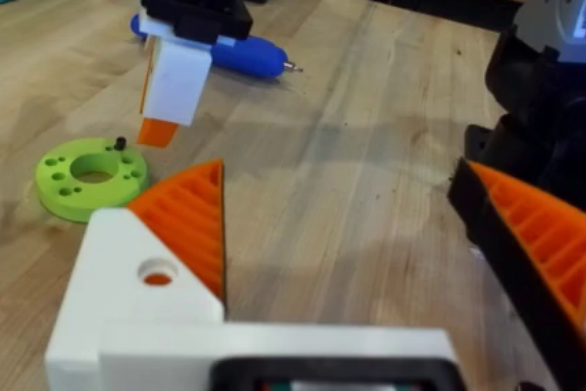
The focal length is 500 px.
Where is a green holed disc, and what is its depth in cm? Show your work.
Pixel: (84, 158)
Opposite edges: (40, 198), (140, 153)
Apparent size = √((140 - 40)² + (198 - 153)²) = 110 px
Physical size ≈ 9.0 cm
Depth = focal length × physical size / apparent size = 500 × 9.0 / 110 = 40.9 cm
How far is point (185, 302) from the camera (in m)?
0.102
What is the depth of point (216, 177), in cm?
15.5
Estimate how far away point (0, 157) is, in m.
0.433
